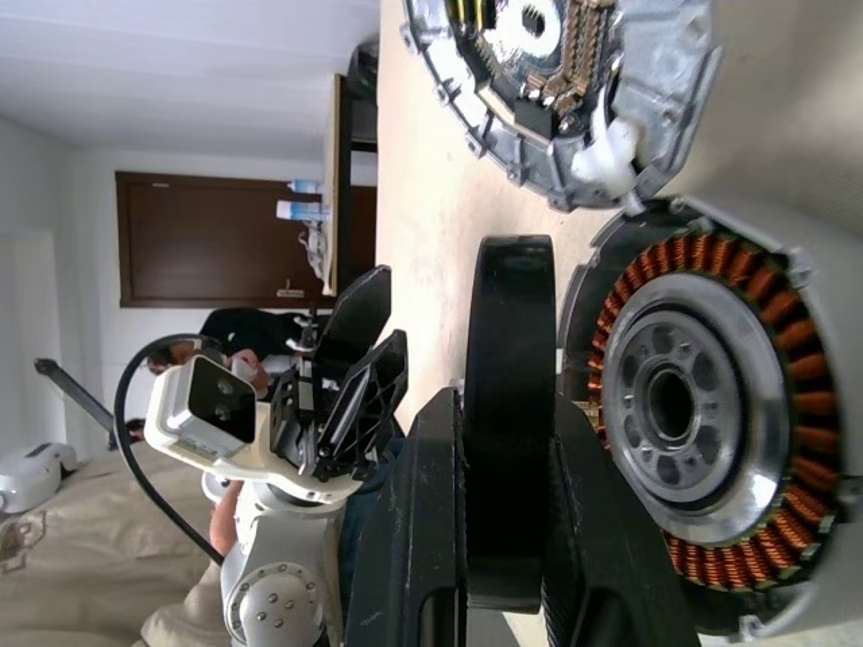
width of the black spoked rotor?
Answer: 0.5 inches.
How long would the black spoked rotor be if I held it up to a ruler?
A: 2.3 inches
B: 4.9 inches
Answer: A: 2.3 inches
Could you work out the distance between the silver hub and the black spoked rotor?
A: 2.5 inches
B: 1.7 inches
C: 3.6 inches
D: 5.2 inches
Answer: A: 2.5 inches
